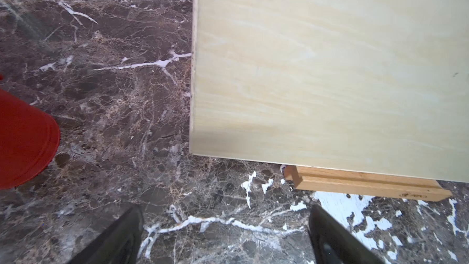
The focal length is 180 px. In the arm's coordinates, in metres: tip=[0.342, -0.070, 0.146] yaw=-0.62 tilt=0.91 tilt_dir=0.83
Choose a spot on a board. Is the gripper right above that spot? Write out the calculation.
Board: pixel (338, 47)
Spot straight below the gripper: (207, 205)
Gap right in the image ≈ 0.070 m
Gap up in the image ≈ 0.090 m
Image right, in the arm's axes = (cos(yaw), sin(yaw)) = (cos(-0.62), sin(-0.62)) = (0.814, -0.581)
Image up, in the arm's axes = (-sin(yaw), cos(yaw)) = (0.581, 0.814)
Move = gap right * image right + gap up * image up = 0.070 * (0.814, -0.581) + 0.090 * (0.581, 0.814) = (0.109, 0.033) m
Target = tip + move = (0.342, -0.070) + (0.109, 0.033) = (0.451, -0.037) m
Length of the move = sqrt(0.109^2 + 0.033^2) = 0.114 m
Lined up (within 0.02 m)? 0.114 >= 0.02, so no
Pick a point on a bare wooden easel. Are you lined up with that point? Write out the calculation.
Bare wooden easel: pixel (312, 179)
Spot straight below the gripper: (207, 205)
Gap right in the image ≈ 0.111 m
Gap up in the image ≈ 0.025 m
Image right, in the arm's axes = (cos(yaw), sin(yaw)) = (cos(-0.62), sin(-0.62)) = (0.814, -0.581)
Image up, in the arm's axes = (-sin(yaw), cos(yaw)) = (0.581, 0.814)
Move = gap right * image right + gap up * image up = 0.111 * (0.814, -0.581) + 0.025 * (0.581, 0.814) = (0.105, -0.044) m
Target = tip + move = (0.342, -0.070) + (0.105, -0.044) = (0.447, -0.114) m
Length of the move = sqrt(0.105^2 + (-0.044)^2) = 0.114 m
Lined up (within 0.02 m)? 0.114 >= 0.02, so no
